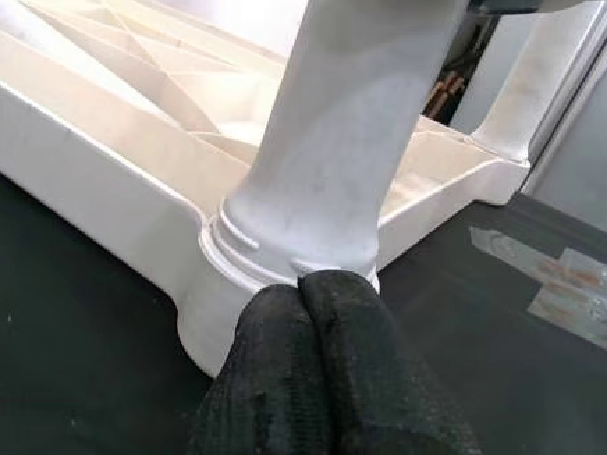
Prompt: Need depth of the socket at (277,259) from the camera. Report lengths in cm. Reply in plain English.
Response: The socket at (277,259) sits 13.0 cm from the camera.

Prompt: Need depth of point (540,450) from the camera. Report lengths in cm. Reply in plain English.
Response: From where the picture was taken, point (540,450) is about 18.8 cm away.

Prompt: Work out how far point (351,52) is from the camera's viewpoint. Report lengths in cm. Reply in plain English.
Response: In camera coordinates, point (351,52) has a depth of 11.8 cm.

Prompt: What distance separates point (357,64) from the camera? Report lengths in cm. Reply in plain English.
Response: The camera sees point (357,64) at a depth of 11.8 cm.

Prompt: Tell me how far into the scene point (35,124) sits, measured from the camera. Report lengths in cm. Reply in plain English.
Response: In this image, the depth of point (35,124) is roughly 18.4 cm.

